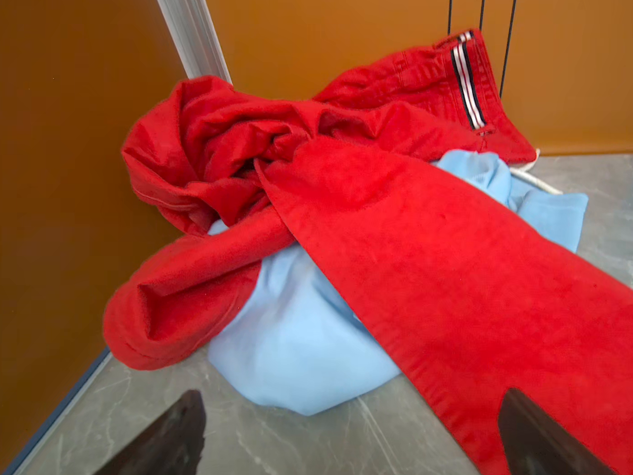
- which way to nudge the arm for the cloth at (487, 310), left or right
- Right.
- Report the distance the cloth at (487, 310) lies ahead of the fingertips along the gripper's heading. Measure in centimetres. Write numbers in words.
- Nine centimetres.
